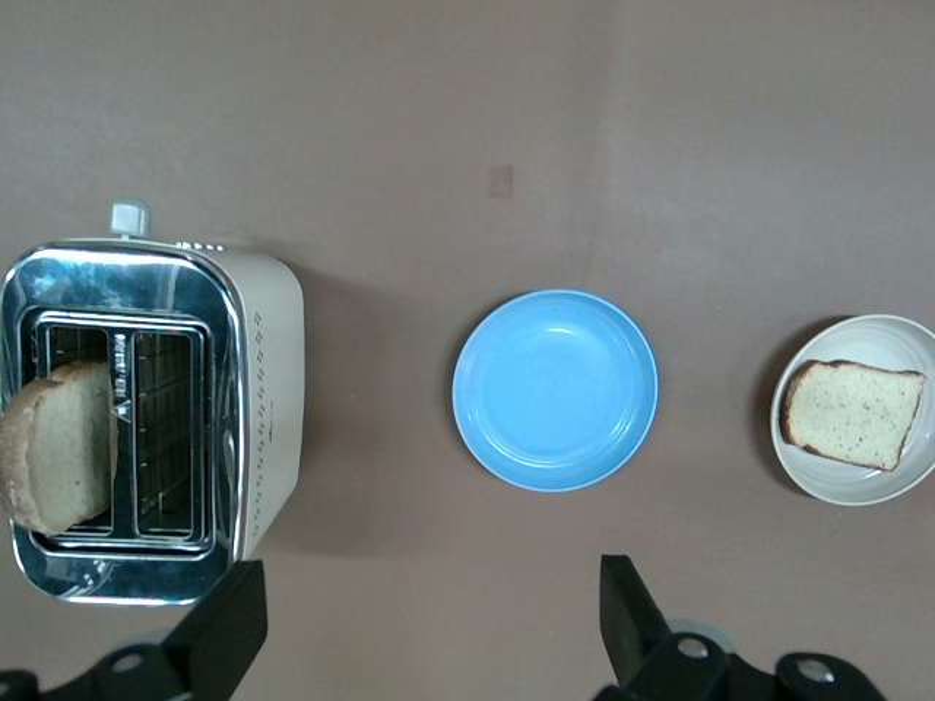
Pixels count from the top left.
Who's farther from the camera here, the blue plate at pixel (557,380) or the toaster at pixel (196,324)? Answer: the blue plate
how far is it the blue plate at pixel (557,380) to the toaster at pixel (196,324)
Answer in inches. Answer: ~12.9 inches
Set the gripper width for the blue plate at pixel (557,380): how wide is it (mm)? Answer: ~197 millimeters
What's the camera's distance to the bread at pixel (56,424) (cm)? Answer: ~34.1 centimeters
